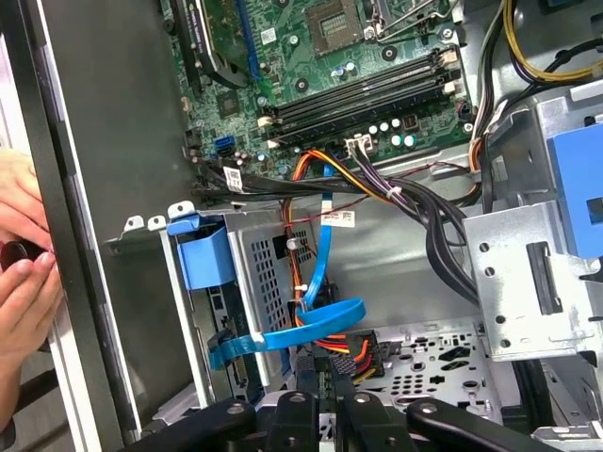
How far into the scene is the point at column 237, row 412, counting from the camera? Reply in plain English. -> The depth is 0.106 m.
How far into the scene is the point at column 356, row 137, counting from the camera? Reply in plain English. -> The depth is 0.288 m.
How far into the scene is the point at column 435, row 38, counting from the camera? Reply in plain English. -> The depth is 0.282 m.
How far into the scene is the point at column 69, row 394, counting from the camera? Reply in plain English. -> The depth is 0.478 m.
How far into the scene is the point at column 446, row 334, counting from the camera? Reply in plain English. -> The depth is 0.306 m.
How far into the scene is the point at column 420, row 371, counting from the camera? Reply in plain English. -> The depth is 0.253 m.
